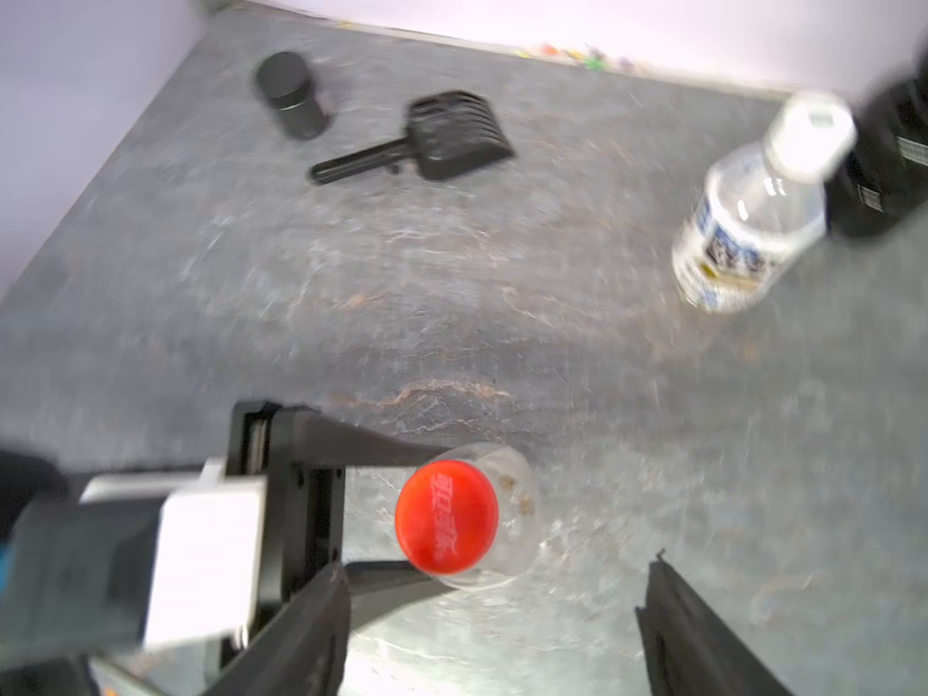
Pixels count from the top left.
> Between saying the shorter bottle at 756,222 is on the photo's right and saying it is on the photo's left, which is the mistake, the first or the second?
The second.
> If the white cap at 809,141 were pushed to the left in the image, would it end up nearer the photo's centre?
Yes.
